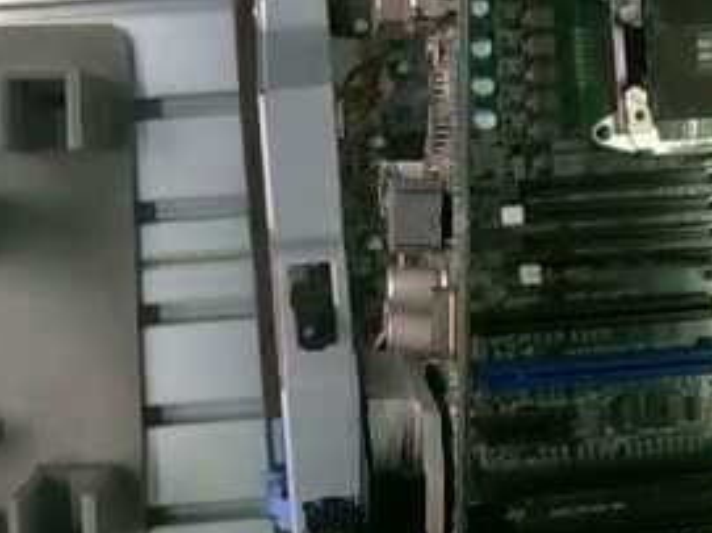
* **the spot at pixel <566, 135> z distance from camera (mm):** 384
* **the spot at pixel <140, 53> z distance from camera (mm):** 398
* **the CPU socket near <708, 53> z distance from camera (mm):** 382
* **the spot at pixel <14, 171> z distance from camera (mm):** 396
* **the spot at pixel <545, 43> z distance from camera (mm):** 376
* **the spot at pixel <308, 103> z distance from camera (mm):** 233
